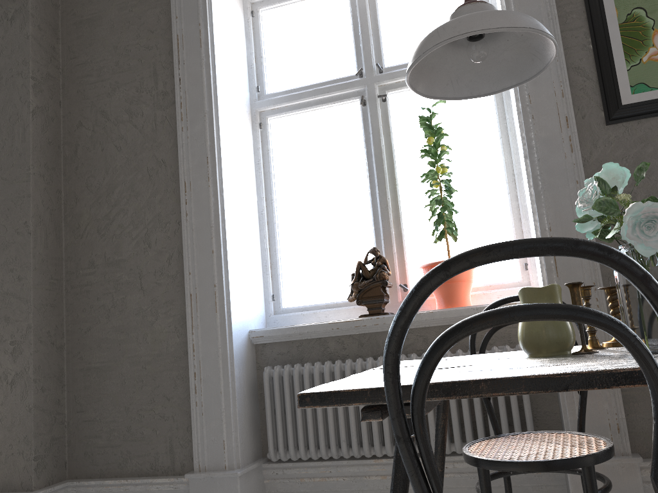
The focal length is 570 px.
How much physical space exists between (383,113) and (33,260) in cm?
184

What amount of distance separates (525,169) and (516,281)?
584 mm

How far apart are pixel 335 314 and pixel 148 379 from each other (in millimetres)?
924

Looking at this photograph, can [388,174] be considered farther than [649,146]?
Yes

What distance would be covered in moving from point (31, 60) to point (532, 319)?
9.77 feet

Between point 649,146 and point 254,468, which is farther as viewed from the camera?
point 254,468

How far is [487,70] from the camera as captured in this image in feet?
5.21

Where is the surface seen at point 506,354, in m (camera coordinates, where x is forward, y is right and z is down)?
(1.61, 0.43, 0.31)

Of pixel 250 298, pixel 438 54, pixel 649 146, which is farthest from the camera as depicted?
pixel 250 298

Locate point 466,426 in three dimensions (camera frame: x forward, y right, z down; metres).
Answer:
(2.33, 0.46, 0.74)

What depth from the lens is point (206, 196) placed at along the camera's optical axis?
265 cm

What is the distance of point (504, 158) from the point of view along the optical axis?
107 inches

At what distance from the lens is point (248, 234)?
2849mm

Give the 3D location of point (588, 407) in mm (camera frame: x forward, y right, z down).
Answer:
(2088, 863, 593)

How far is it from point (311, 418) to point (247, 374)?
37 centimetres

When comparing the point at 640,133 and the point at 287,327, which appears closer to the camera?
the point at 640,133

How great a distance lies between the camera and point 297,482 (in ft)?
8.46

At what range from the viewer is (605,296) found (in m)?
2.15

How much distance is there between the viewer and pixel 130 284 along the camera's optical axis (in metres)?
2.74

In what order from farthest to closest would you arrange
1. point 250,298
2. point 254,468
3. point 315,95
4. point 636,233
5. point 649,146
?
point 315,95
point 250,298
point 254,468
point 649,146
point 636,233

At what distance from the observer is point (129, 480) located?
2.55 metres

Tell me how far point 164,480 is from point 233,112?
1763 mm

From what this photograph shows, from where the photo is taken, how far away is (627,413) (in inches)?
81.8
